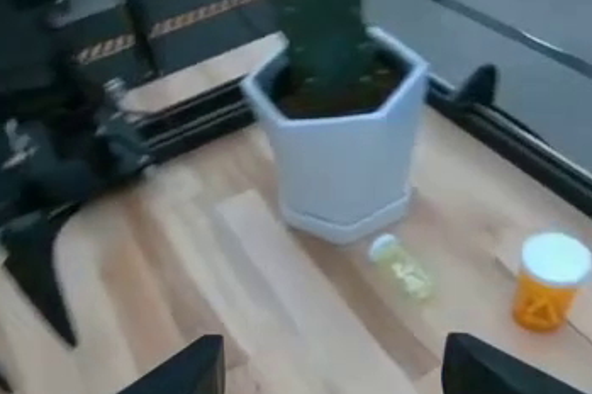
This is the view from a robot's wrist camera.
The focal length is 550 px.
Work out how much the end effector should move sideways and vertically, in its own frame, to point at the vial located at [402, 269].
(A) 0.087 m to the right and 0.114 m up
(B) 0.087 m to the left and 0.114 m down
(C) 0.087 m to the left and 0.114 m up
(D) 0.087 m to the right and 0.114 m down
D
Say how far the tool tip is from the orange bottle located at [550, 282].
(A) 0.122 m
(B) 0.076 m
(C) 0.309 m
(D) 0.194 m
C
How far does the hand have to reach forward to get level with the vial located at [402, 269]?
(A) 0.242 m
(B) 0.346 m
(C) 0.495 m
B
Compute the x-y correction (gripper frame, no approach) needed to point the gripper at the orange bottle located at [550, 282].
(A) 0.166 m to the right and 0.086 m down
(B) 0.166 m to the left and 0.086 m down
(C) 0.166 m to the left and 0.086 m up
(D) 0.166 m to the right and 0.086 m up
A
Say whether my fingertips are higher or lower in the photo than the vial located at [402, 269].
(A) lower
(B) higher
A
